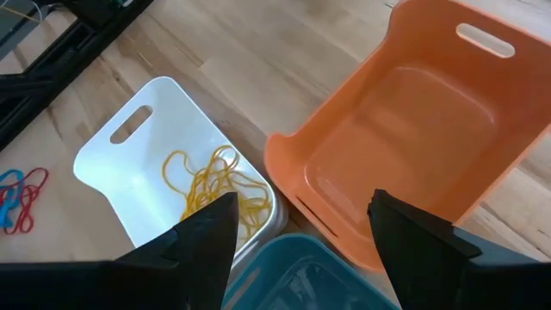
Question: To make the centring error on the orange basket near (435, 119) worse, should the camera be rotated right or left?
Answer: left

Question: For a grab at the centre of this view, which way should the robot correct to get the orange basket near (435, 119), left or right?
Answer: right

